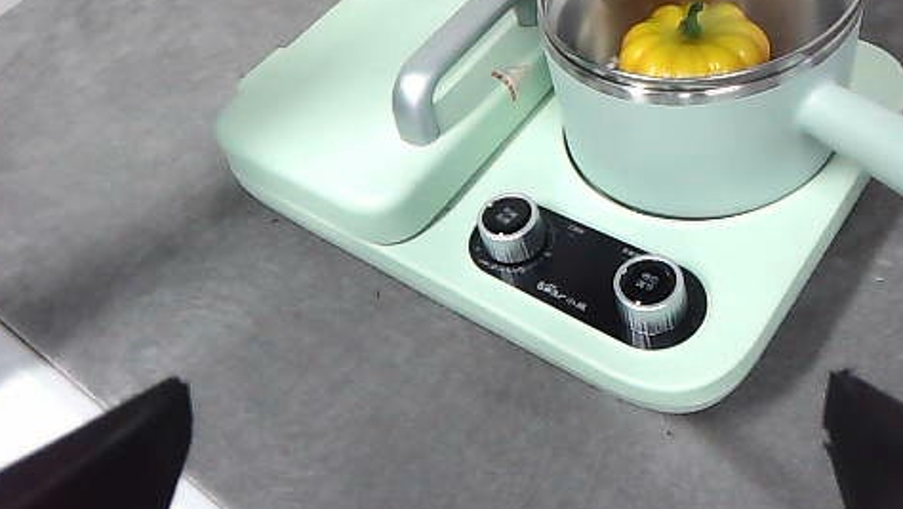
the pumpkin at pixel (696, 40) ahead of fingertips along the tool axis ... 35 cm
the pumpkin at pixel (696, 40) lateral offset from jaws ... Right by 10 cm
